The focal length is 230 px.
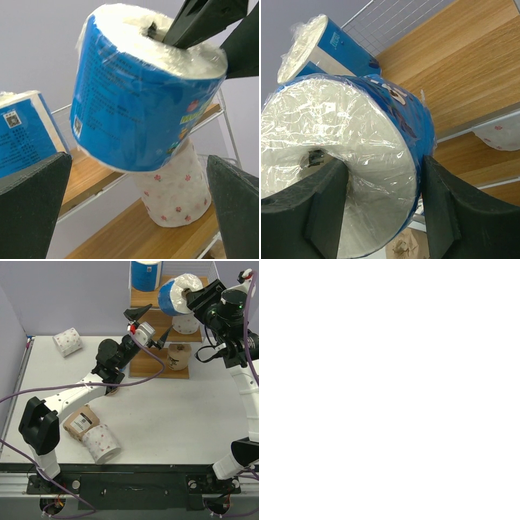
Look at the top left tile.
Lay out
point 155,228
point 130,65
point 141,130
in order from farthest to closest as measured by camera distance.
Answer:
point 155,228, point 141,130, point 130,65

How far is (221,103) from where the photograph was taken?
1.034ft

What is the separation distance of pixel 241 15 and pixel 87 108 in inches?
4.57

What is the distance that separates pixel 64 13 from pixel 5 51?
14.4 cm

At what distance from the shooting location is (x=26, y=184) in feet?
0.324

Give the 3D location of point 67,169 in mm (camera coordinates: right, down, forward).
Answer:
(-38, 25, 149)

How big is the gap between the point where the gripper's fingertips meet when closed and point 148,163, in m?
0.041

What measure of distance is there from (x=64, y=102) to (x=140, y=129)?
1.258ft

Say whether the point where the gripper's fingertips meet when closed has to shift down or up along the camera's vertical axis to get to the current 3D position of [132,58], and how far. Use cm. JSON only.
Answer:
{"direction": "up", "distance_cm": 6.0}

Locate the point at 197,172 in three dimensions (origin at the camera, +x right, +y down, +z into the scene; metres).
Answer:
(0.104, 0.066, 0.351)

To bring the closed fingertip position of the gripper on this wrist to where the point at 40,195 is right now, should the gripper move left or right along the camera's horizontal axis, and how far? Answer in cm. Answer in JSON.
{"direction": "left", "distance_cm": 4.7}

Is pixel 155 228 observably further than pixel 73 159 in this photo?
Yes

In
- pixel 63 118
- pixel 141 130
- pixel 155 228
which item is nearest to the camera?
pixel 141 130

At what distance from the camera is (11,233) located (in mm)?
89

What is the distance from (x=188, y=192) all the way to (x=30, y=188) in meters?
0.283

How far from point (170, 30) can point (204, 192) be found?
0.879ft

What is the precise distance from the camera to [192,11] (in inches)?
6.31

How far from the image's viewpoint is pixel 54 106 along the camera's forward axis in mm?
503

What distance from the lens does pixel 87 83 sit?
0.165m

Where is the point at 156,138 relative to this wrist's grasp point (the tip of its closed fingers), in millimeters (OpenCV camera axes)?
(15, -12, 19)

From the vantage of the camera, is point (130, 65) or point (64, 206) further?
point (64, 206)

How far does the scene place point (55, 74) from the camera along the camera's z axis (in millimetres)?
501

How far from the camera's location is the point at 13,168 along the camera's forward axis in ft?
0.882

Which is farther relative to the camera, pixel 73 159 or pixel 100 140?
pixel 73 159

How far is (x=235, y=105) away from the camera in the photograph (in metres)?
0.673

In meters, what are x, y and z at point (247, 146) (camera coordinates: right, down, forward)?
(0.369, 0.053, 0.706)

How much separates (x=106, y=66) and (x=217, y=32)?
0.242 feet
